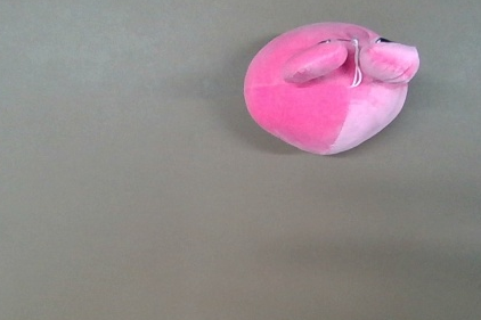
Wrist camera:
the pink toy seen at x=326, y=84 distance from lens (cm) ... 43.6
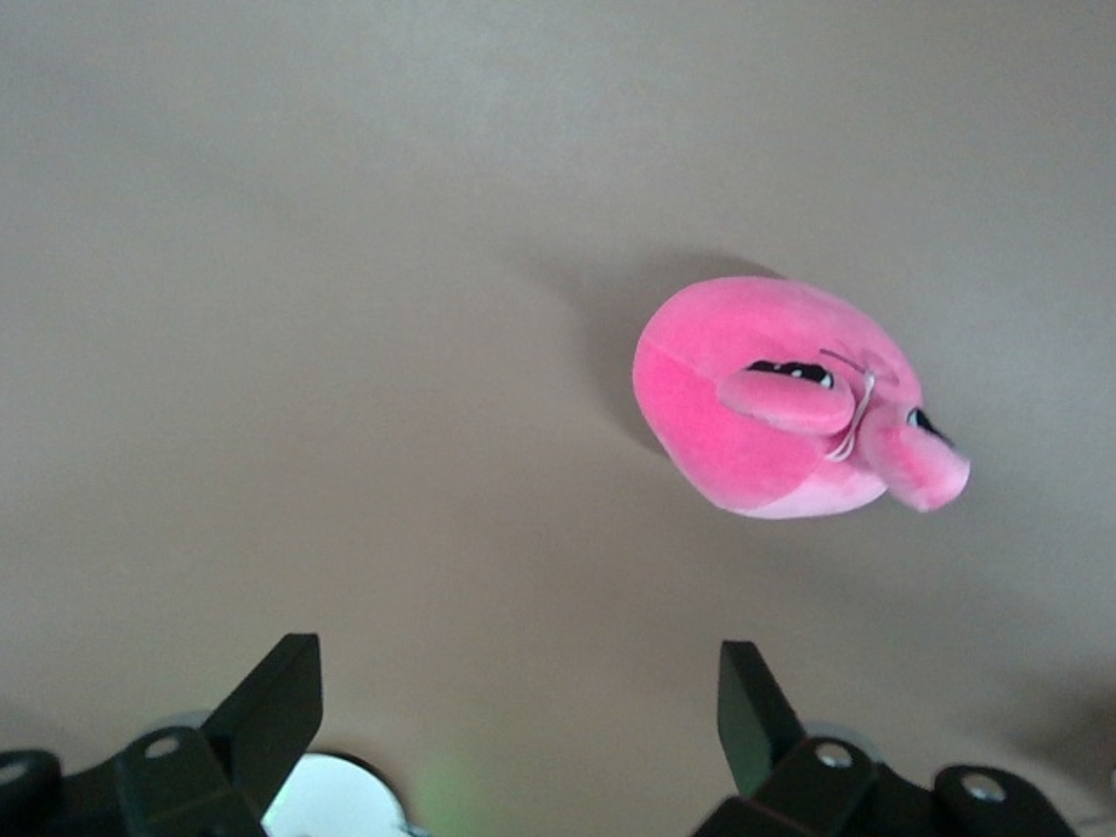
the pink toy seen at x=780, y=400 distance from lens (cm) ... 30.9
